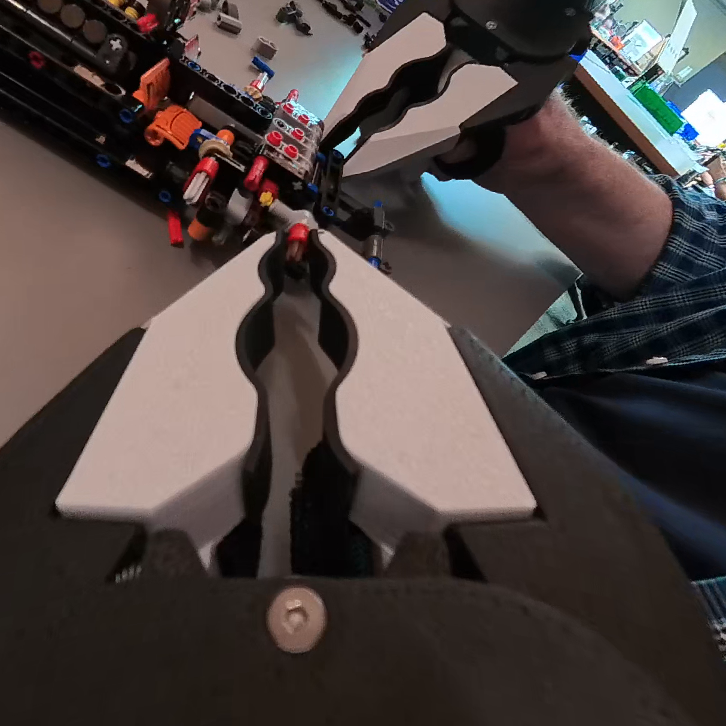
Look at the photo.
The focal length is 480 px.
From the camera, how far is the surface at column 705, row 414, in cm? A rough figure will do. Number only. 25
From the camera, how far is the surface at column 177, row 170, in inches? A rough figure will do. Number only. 6
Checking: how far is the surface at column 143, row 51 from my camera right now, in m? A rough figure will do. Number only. 0.15
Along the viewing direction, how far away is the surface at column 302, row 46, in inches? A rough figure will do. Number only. 13
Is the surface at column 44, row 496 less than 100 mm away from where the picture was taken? yes
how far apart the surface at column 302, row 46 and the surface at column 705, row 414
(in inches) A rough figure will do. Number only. 13
